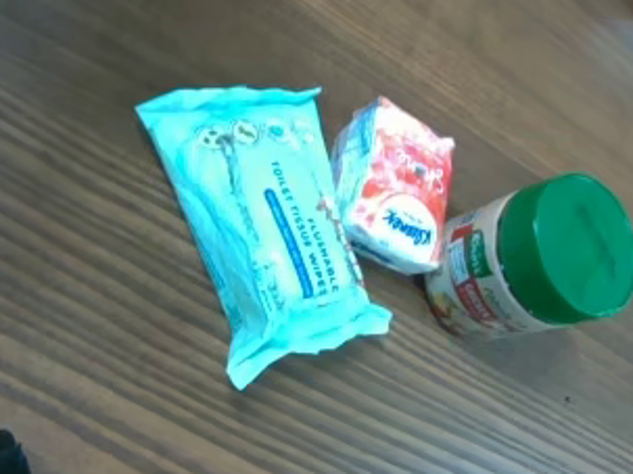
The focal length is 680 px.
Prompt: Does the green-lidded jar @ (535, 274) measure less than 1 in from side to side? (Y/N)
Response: N

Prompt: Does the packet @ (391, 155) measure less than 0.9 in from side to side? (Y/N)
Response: N

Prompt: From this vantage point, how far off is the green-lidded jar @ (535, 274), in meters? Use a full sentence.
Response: Looking through the camera, the green-lidded jar @ (535, 274) is about 0.285 m away.

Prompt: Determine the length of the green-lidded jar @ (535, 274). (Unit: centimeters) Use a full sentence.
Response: The longest visible dimension of the green-lidded jar @ (535, 274) is 10.2 cm.

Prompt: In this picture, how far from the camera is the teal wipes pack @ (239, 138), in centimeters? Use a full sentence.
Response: Measured from the camera, the teal wipes pack @ (239, 138) is 28.4 cm away.

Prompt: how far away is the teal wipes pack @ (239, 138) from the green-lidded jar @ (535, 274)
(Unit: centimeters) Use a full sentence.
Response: The straight-line distance between the green-lidded jar @ (535, 274) and the teal wipes pack @ (239, 138) is 13.7 cm.

